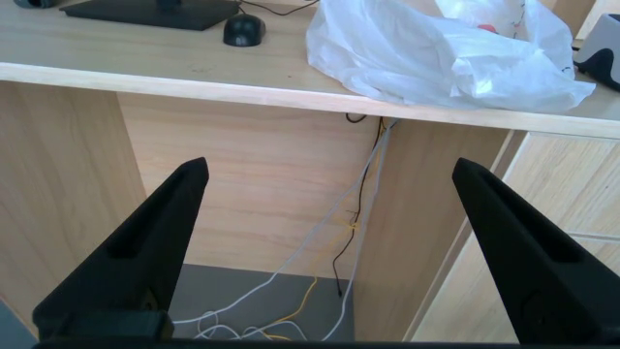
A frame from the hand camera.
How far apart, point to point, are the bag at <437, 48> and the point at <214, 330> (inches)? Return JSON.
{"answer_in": 44.7}
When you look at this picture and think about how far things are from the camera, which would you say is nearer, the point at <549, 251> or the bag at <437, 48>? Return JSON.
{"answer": "point at <549, 251>"}
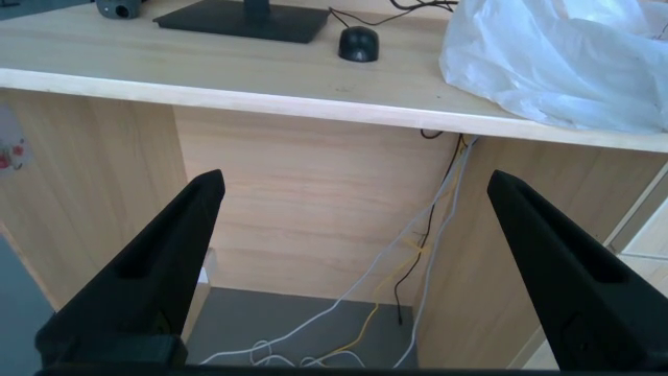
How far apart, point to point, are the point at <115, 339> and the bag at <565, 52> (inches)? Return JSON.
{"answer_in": 14.6}
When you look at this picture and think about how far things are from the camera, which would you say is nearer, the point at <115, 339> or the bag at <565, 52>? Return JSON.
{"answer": "point at <115, 339>"}
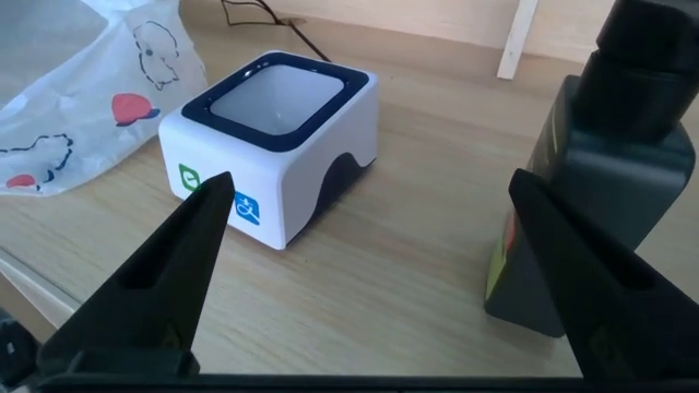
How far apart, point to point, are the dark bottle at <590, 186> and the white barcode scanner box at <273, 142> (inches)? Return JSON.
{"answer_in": 5.6}
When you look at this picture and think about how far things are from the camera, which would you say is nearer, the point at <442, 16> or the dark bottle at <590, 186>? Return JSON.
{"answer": "dark bottle at <590, 186>"}
